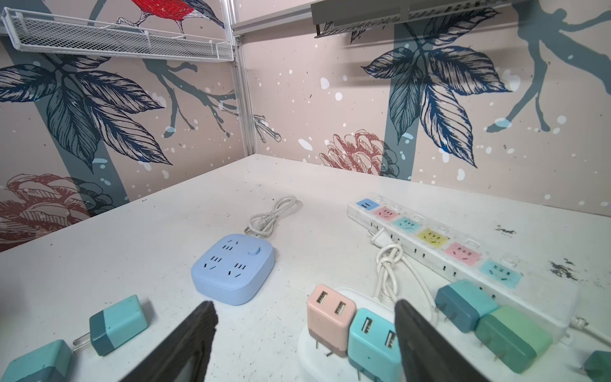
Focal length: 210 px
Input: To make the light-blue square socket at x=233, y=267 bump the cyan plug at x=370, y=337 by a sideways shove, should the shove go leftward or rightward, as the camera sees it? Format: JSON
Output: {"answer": "rightward"}
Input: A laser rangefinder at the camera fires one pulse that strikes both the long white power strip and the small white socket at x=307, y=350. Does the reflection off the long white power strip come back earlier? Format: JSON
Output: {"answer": "no"}
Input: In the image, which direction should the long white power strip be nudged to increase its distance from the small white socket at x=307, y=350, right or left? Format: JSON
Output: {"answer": "right"}
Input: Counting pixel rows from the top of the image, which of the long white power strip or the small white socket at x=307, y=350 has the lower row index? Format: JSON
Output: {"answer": "the long white power strip"}
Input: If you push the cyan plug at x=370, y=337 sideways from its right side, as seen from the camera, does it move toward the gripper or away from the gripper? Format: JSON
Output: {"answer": "toward the gripper"}
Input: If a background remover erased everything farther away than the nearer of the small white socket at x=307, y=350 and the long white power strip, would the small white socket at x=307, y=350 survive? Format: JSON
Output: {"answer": "yes"}
